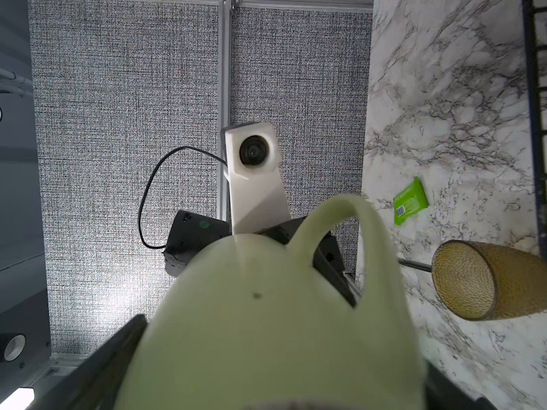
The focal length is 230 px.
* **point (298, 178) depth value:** 696 millimeters
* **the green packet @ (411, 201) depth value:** 428 millimeters
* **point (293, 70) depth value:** 658 millimeters
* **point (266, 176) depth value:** 167 millimeters
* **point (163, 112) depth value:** 630 millimeters
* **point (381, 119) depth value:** 547 millimeters
